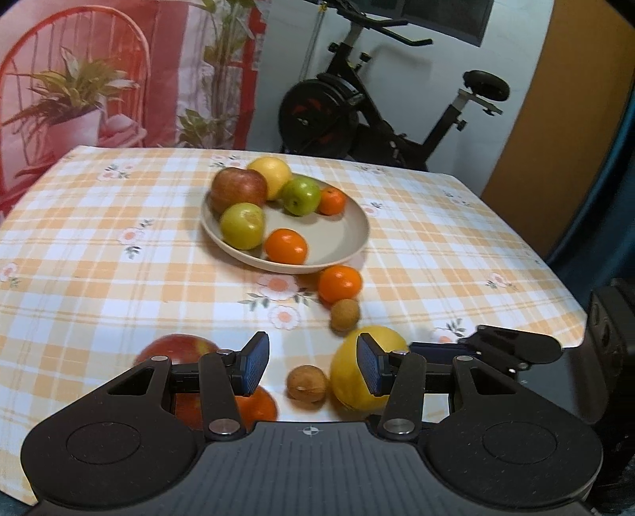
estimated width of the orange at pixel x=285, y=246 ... 41 mm
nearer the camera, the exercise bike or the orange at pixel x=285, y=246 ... The orange
